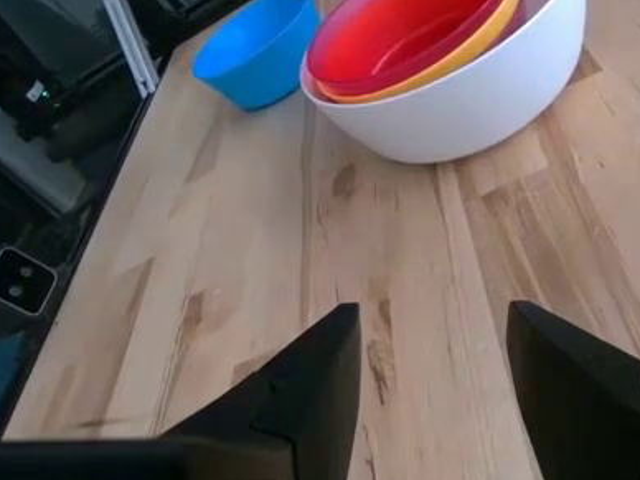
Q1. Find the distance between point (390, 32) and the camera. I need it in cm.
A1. 33.1

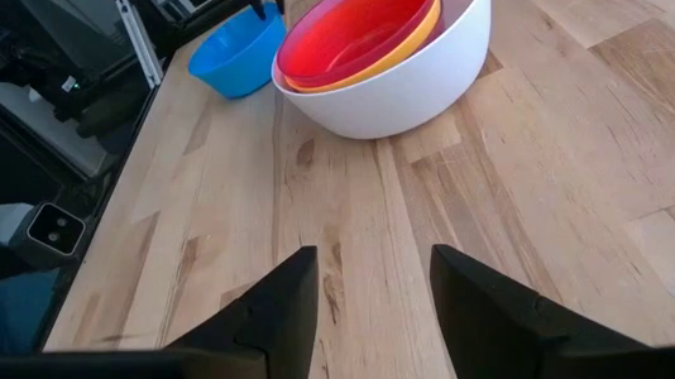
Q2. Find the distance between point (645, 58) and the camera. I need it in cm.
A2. 22.4

